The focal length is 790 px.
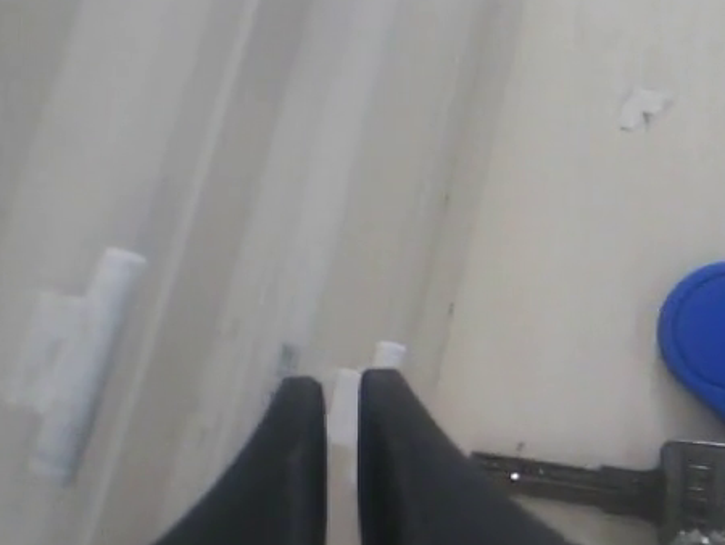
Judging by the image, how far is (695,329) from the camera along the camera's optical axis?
0.555 ft

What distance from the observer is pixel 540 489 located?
0.17 m

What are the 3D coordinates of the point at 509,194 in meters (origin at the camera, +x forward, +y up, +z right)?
(0.198, 0.019, 0.036)

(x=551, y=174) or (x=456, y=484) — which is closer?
(x=456, y=484)

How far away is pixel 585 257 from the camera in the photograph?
18.7 cm

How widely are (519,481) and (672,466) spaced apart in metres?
0.03

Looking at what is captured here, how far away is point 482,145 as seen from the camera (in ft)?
0.67

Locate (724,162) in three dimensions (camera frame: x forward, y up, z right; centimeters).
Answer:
(18.1, 2.5, 8.0)

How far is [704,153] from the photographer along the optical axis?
0.603 feet

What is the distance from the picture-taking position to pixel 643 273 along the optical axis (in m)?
0.18

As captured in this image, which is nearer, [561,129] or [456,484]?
[456,484]

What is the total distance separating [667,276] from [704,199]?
0.02m

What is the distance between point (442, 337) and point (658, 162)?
0.211ft

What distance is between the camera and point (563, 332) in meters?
0.18

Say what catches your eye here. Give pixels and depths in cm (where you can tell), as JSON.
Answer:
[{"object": "small white handle", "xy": [390, 355]}, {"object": "keys", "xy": [719, 521], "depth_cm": 15.7}]

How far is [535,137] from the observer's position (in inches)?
7.87

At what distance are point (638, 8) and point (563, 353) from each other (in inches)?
3.46
